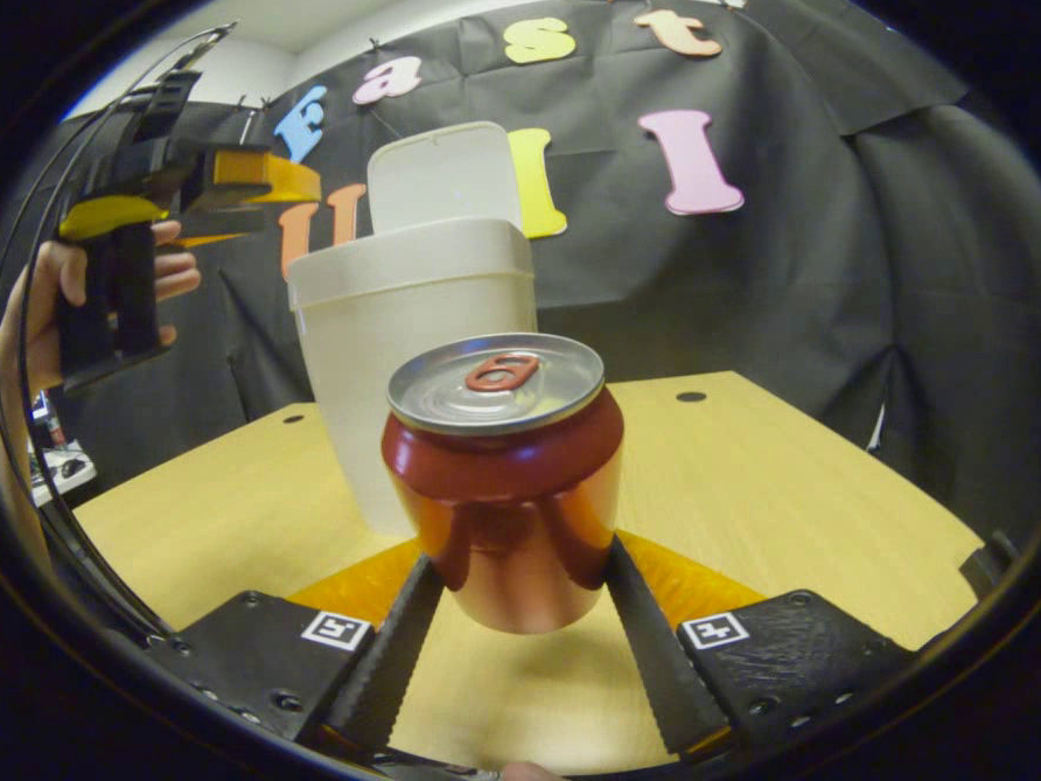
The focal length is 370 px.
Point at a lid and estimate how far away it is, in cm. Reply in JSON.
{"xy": [496, 385], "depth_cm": 8.8}
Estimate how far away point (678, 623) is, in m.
0.071
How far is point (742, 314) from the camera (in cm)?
66.3
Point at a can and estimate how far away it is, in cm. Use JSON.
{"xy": [502, 440], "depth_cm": 7.7}
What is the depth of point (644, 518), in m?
0.295
